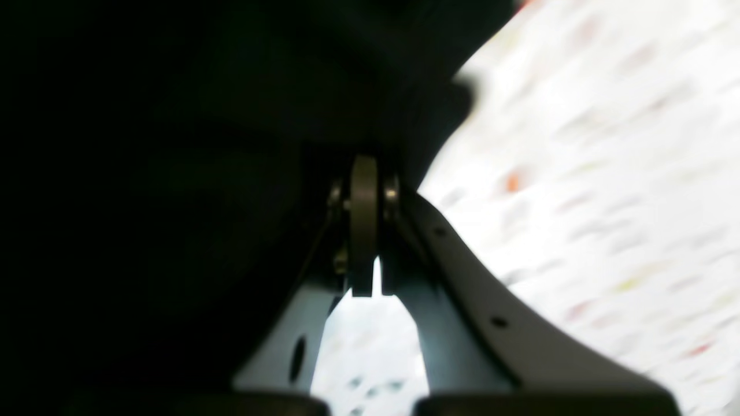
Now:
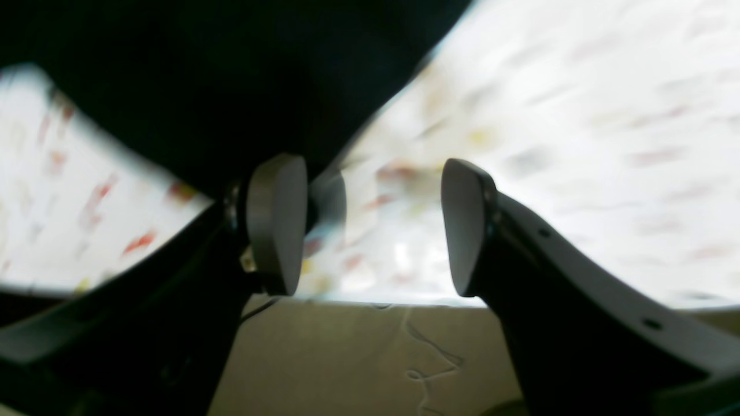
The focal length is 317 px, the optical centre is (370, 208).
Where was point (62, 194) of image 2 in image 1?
out of view
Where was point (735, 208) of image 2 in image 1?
out of view
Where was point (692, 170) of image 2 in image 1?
out of view
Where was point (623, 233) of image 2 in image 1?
out of view
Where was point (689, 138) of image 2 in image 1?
out of view
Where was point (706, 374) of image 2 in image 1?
on the gripper
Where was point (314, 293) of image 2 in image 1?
out of view
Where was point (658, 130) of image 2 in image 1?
out of view
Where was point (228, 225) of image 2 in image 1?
on the gripper
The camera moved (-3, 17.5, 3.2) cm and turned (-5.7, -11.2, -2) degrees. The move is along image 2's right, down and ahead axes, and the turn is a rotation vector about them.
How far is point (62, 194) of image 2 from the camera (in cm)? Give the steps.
Same point in image 1: out of view, so can't triangulate
Depth by eye ≈ 18.3 cm
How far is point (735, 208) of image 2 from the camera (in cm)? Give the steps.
Same point in image 1: out of view, so can't triangulate
Depth by eye ≈ 15.5 cm
